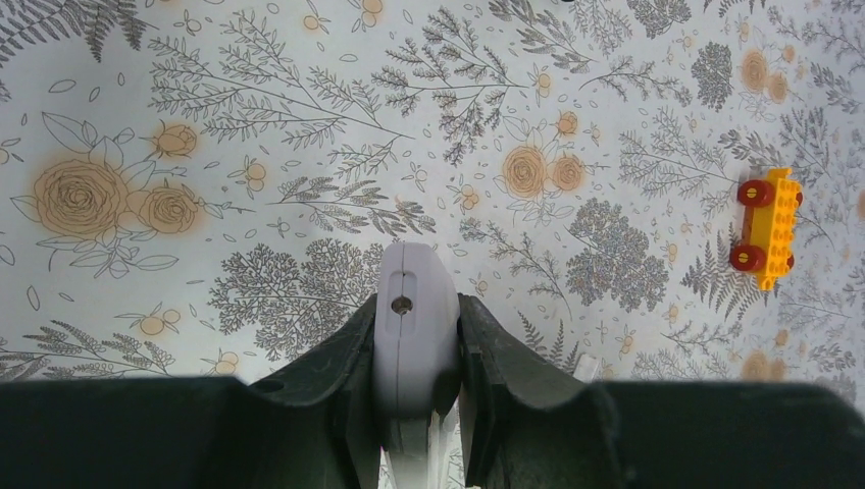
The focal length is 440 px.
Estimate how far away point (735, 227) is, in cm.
44.0
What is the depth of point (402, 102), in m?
0.293
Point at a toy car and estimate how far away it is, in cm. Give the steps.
Pixel: (770, 196)
Edge pixels: (759, 286), (773, 169)
Size in the image = sqrt((773 - 759)^2 + (286 - 169)^2) = 118 px
Physical size ≈ 11.7 cm
Depth = focal length * physical size / size in the image = 440 * 11.7 / 118 = 43.6 cm
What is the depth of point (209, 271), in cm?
25.7
